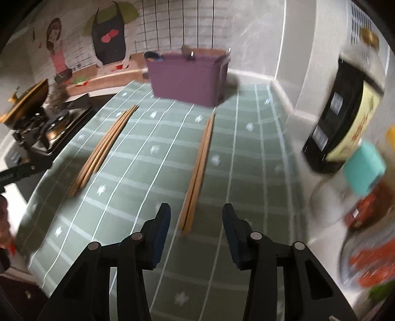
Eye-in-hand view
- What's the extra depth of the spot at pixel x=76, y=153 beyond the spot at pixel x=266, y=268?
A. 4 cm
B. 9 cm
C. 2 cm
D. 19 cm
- D
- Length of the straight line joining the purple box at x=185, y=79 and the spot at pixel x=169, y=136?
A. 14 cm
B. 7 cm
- A
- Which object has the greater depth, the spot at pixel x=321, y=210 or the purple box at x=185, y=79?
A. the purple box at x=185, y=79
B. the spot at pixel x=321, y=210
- A
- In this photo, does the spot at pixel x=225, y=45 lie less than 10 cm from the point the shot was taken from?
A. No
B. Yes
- A
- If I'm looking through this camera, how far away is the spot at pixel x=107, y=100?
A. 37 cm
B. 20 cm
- A
